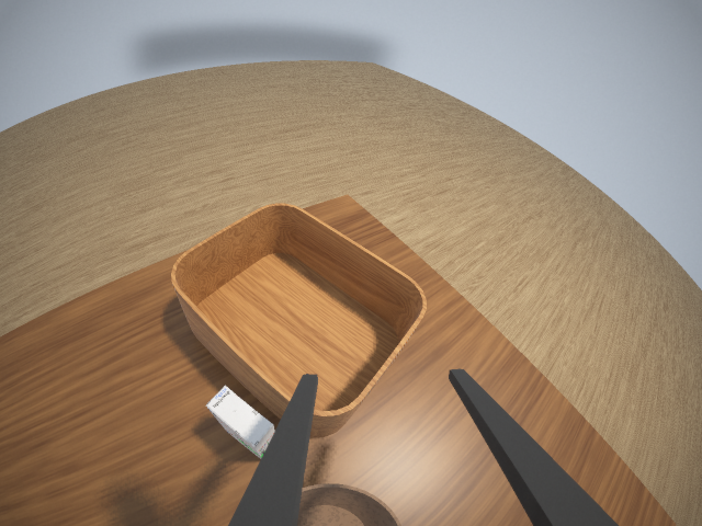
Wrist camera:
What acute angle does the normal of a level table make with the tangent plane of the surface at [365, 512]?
25°

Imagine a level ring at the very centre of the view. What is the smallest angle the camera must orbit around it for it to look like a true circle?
45°

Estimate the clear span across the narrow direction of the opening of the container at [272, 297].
5 inches

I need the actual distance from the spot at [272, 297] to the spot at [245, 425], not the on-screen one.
6 inches

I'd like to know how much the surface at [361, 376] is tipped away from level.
0°

